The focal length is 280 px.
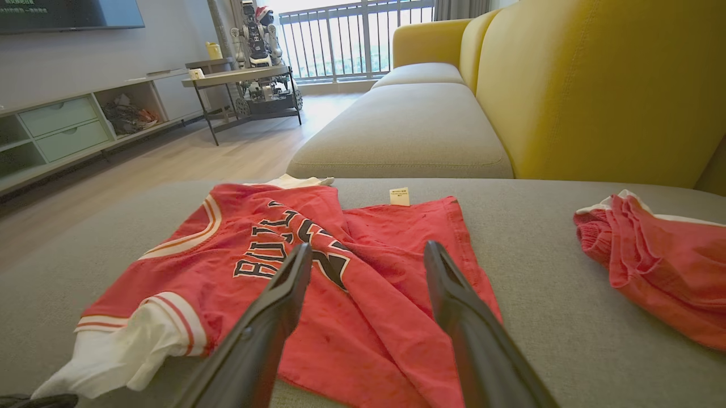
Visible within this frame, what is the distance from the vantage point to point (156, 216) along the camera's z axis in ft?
1.415

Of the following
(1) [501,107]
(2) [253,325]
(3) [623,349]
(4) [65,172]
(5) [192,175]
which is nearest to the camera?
(2) [253,325]

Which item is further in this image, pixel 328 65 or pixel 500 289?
pixel 328 65

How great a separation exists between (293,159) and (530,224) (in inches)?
23.03

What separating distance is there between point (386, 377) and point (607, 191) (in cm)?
43.3

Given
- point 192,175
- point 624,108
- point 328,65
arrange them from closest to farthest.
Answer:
point 624,108, point 192,175, point 328,65

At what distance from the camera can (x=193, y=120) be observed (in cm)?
292.4

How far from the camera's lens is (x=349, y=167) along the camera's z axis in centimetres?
67.2

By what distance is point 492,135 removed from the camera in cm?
73.0

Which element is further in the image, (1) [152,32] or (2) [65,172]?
(1) [152,32]

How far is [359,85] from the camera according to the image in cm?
365.6

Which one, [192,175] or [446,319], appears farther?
[192,175]

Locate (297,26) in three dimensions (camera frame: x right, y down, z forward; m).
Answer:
(-0.854, -2.596, 3.555)

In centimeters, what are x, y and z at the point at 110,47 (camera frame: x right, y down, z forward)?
(-198.6, -140.9, 208.2)

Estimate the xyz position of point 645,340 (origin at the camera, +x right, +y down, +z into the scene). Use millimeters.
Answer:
(209, 84, 198)

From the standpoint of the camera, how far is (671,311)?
194mm

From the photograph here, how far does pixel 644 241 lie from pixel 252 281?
0.346 meters

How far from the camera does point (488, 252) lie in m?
0.285

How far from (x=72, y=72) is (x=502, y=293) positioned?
2945 millimetres

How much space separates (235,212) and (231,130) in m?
2.464

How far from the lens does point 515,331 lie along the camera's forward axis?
21.4 centimetres

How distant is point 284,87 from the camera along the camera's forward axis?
3.056 meters

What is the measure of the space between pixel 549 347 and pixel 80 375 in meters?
0.323
